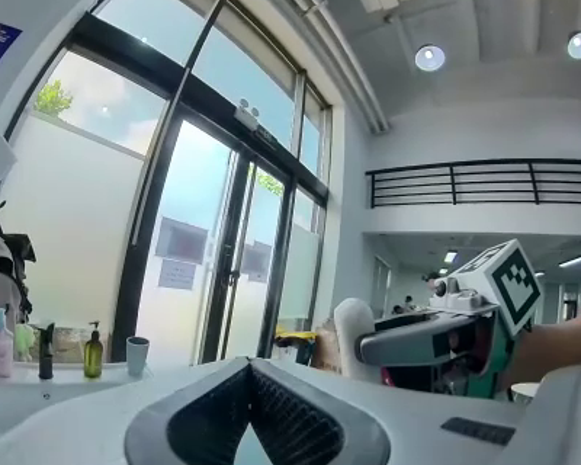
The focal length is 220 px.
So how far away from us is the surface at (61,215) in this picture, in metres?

Roughly 0.871 m from the viewpoint.

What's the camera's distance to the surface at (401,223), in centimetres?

I'd say 383.3 cm.

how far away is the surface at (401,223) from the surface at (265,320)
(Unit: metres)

My estimate is 2.947 m.

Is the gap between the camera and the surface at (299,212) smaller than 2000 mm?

no

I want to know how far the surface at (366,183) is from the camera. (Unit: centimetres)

It's 445.7 cm away.

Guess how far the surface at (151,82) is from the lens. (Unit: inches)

51.4 in.

